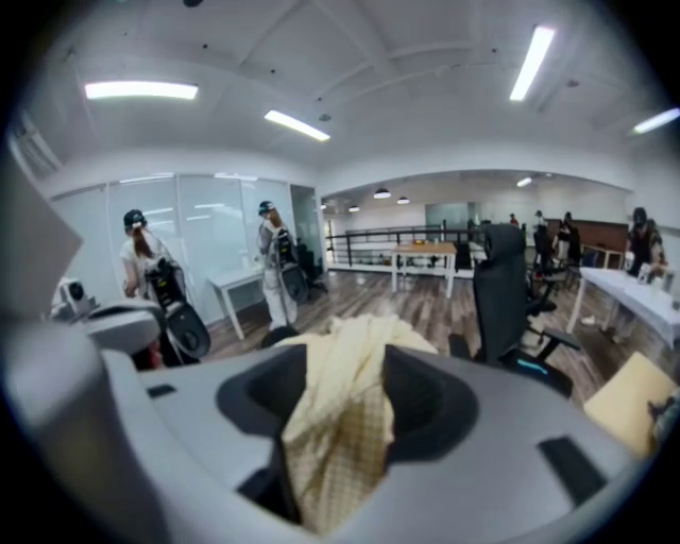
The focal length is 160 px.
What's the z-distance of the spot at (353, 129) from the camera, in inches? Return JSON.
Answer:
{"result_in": 135.9}
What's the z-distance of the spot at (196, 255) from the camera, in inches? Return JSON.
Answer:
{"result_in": 83.3}
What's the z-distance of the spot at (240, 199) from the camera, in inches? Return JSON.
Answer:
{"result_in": 104.9}
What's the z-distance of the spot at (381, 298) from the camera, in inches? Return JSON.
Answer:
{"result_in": 104.8}
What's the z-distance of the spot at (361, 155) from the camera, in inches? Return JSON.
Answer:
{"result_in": 142.3}
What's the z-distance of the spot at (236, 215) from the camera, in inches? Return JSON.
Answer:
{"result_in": 103.7}
